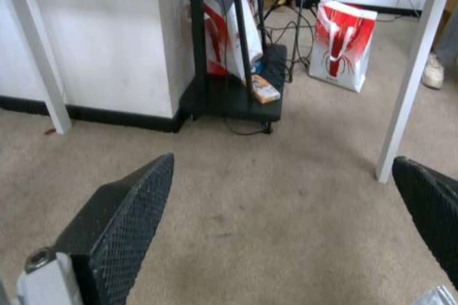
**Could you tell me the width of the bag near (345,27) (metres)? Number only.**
0.28

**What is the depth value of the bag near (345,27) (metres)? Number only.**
1.32

